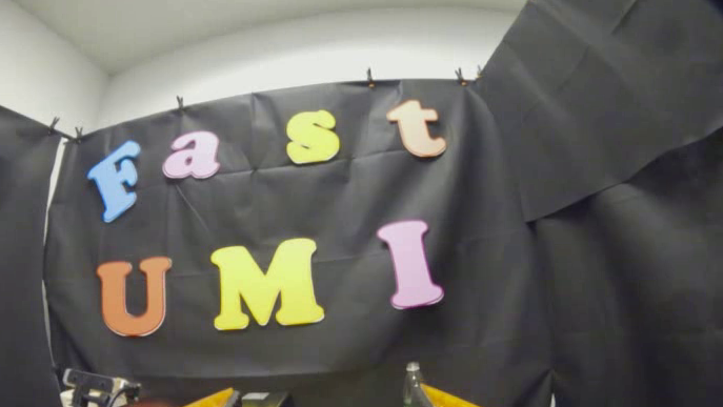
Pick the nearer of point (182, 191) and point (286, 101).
Point (182, 191) is the nearer one.
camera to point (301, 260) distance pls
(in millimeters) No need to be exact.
Depth: 1076mm.
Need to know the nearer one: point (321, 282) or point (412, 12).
Should be point (321, 282).
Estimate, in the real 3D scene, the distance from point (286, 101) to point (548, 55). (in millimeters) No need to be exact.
Somewhere around 1074mm.
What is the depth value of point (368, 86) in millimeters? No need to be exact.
Estimated at 1476mm.
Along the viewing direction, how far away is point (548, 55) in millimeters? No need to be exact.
It's about 903mm away.
